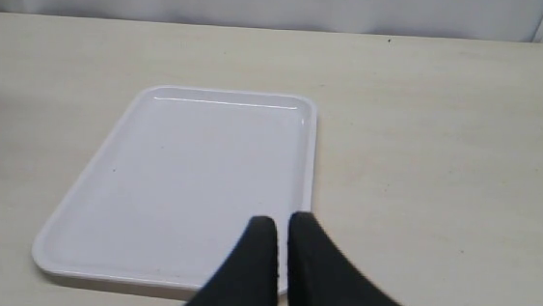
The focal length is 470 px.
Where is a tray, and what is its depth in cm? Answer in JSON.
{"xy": [194, 161], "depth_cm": 44.6}
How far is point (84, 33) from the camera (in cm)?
69.2
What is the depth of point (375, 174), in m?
0.435
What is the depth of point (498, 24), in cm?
67.9
